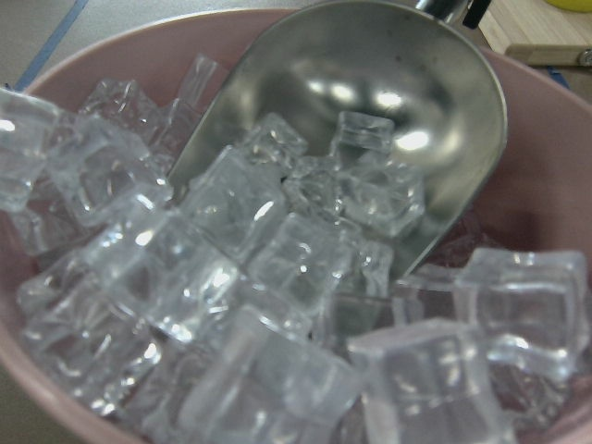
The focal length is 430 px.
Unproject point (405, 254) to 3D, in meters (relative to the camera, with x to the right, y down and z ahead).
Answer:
(0.039, 0.011, 0.155)

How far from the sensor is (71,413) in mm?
89

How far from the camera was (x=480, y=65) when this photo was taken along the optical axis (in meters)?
0.159

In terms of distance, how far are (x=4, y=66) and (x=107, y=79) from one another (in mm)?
210

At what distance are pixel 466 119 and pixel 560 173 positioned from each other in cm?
4.6

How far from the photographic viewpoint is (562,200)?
0.565ft

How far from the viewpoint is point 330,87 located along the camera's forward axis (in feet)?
0.593

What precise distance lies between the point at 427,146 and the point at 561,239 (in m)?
0.065

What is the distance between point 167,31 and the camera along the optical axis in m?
0.182

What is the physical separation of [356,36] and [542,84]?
0.258 ft

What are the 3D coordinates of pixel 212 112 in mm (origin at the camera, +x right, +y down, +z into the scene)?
(-34, -45, 172)

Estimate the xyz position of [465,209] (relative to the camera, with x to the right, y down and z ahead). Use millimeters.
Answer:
(62, -5, 157)

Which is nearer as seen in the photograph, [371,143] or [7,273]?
[7,273]

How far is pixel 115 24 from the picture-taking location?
1.172ft

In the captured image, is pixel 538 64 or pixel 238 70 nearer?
pixel 238 70

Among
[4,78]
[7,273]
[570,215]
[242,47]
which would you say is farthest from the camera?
[4,78]

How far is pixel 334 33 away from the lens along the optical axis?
17.3 centimetres

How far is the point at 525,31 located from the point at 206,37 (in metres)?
0.278

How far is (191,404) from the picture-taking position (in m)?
0.096

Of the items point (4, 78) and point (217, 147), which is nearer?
point (217, 147)

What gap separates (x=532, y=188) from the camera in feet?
0.601

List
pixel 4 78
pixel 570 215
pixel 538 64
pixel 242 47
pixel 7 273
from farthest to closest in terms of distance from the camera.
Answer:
pixel 538 64 → pixel 4 78 → pixel 242 47 → pixel 570 215 → pixel 7 273

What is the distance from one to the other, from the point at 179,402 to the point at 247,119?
11.4 centimetres
